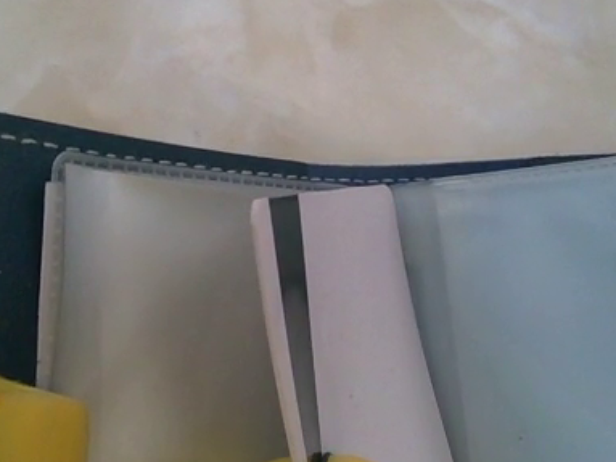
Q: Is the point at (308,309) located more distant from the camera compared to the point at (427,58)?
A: no
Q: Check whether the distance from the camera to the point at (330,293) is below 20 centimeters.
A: yes
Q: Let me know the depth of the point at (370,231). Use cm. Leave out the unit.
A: 11.5
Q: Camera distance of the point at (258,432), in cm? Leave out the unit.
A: 11.7
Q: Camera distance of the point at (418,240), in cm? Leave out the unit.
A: 11.8
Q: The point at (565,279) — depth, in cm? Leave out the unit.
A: 11.2
